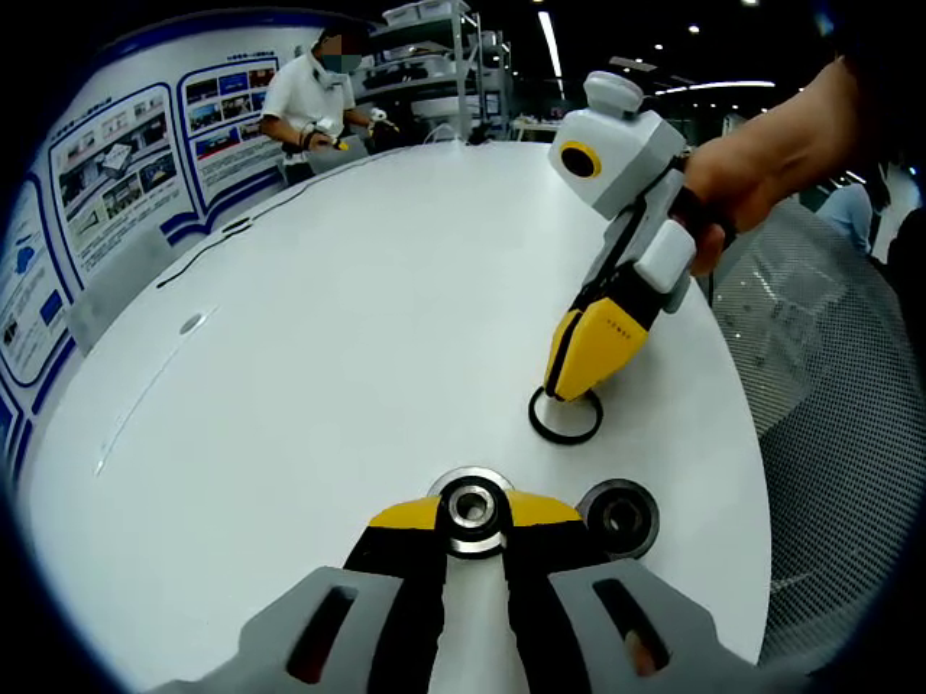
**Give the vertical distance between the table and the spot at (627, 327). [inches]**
Its height is 3 inches.

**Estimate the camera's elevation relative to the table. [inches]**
It's 6 inches up.

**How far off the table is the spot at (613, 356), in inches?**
It's 2 inches up.

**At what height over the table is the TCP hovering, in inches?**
The tips are 1 inch up.

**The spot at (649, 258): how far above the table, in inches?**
It's 4 inches up.

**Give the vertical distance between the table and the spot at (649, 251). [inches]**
Its height is 4 inches.

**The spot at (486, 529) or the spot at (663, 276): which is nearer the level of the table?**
The spot at (486, 529) is lower.

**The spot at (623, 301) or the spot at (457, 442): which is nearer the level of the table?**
The spot at (457, 442) is lower.

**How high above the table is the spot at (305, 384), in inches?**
Its height is 0 inches.

